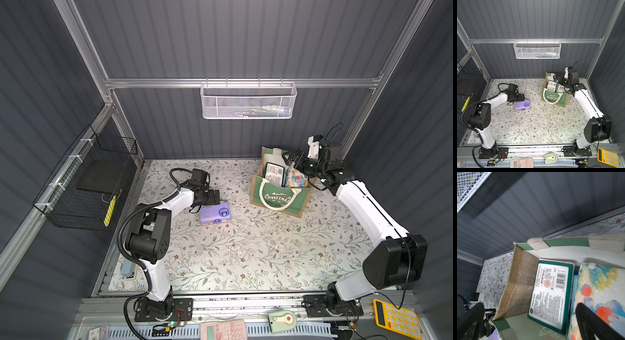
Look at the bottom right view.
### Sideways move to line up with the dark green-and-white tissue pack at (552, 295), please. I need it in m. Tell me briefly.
Roughly 0.05m right for the dark green-and-white tissue pack at (552, 295).

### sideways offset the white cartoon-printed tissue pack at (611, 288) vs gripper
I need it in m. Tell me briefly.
Maybe 0.13m right.

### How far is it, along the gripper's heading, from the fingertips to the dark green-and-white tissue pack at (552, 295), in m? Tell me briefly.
I'd say 0.09m.

